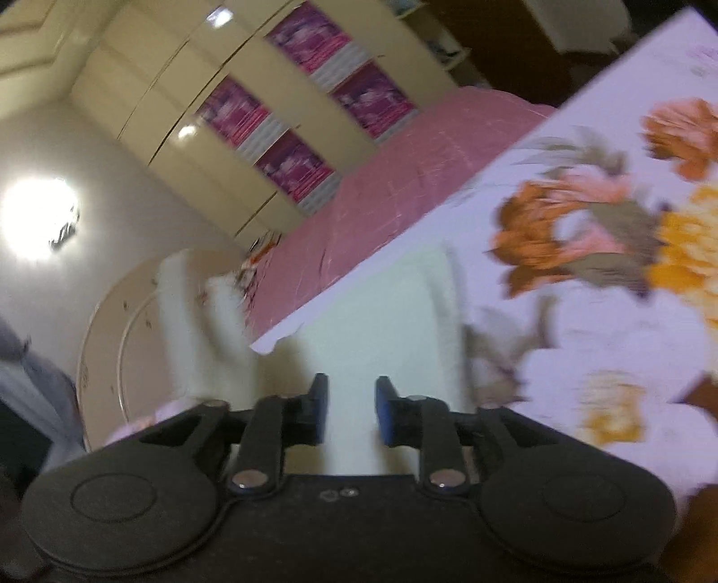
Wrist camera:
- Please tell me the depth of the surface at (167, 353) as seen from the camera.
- About 149.9 centimeters from the camera.
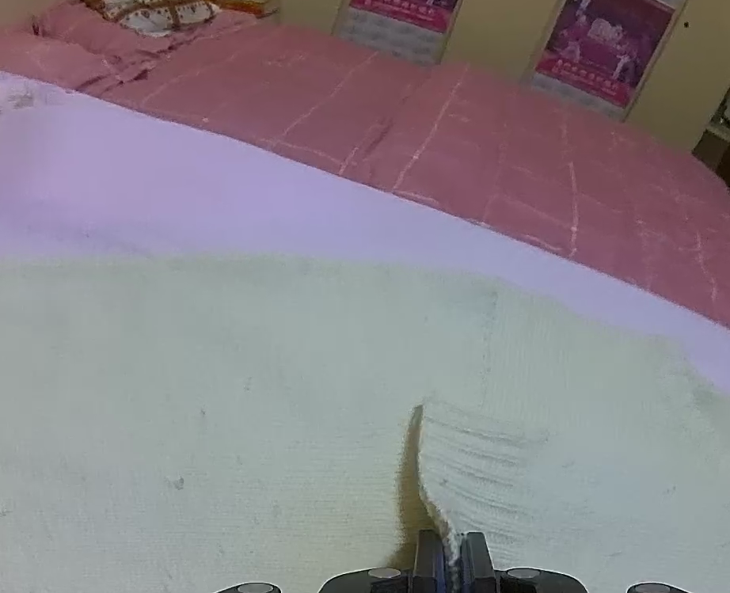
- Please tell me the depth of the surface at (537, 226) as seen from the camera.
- About 89.8 centimeters from the camera.
